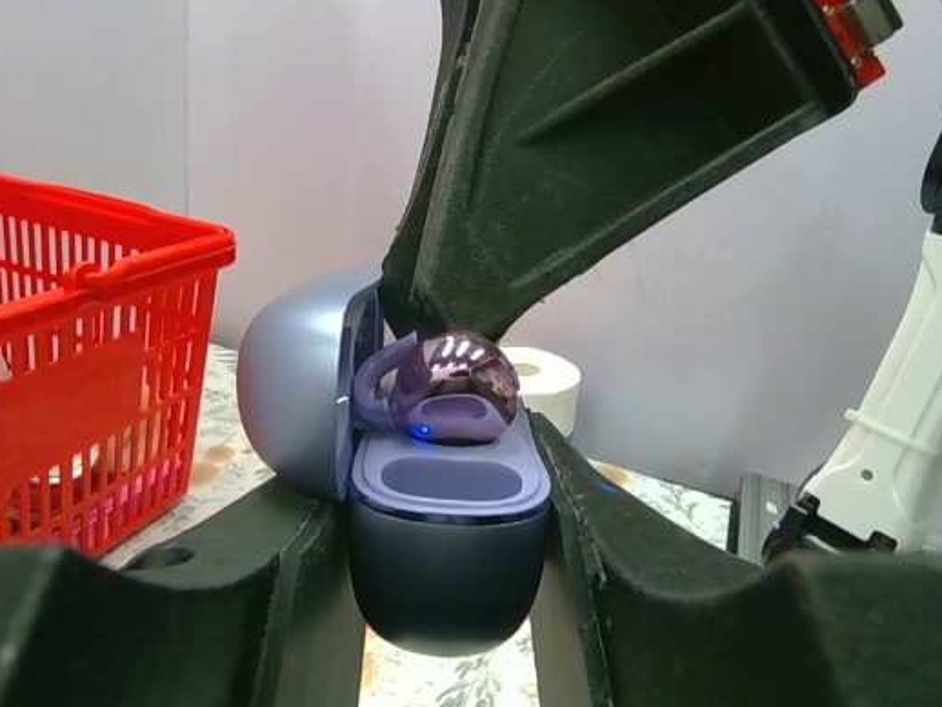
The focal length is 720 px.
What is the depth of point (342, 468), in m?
0.09
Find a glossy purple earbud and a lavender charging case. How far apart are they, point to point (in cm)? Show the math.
Glossy purple earbud: pixel (457, 386), depth ≈ 10.1 cm
Lavender charging case: pixel (448, 522), depth ≈ 8.4 cm
Gap in the image plane ≈ 1.5 cm
Depth gap = 10.1 − 8.4 = 1.7 cm
Distance = √(gap in the image plane² + depth gap²) = √(1.5² + 1.7²) = 2.3 cm
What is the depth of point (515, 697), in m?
0.47
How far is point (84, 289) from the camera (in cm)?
42.3
